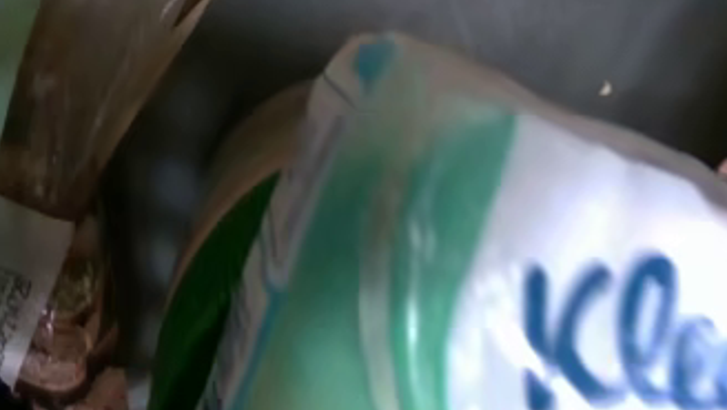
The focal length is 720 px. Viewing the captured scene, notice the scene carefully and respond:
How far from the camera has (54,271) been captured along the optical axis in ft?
0.351

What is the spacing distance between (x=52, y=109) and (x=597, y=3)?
107 mm

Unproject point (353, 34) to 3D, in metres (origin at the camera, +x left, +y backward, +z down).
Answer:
(0.002, -0.141, -0.034)

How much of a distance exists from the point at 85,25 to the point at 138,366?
8.0cm

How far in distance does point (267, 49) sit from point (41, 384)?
0.072 m

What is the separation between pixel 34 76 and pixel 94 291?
0.037 metres

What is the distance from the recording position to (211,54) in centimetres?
13.8

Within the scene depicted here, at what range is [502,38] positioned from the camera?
0.146m

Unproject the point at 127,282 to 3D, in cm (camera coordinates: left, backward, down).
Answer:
(4.8, -14.8, 1.6)

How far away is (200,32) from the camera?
13.6cm

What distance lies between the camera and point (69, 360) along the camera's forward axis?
12.1 cm

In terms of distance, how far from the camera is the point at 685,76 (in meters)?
0.151

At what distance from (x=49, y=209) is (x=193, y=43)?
0.158ft

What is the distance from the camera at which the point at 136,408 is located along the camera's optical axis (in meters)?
0.149

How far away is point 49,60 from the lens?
9.7 centimetres

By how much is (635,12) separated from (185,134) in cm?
9.6

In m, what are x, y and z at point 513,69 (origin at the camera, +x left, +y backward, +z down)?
(-0.031, -0.149, -0.028)

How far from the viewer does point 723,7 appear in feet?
0.485
